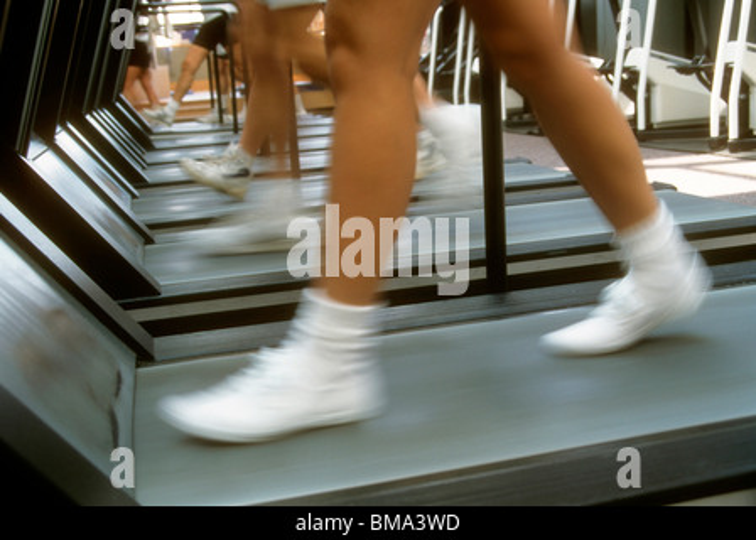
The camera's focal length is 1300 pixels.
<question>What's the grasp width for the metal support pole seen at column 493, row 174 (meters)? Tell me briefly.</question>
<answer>That'd be about 0.03 metres.</answer>
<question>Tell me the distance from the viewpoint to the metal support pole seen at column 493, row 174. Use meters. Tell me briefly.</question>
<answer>That's 2.07 metres.</answer>
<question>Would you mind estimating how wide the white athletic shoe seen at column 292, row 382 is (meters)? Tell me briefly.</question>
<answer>Approximately 0.10 metres.</answer>
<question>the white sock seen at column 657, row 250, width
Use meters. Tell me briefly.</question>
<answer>I'd put it at 0.09 metres.</answer>
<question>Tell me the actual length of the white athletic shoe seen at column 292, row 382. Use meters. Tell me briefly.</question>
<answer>About 0.25 metres, I think.</answer>
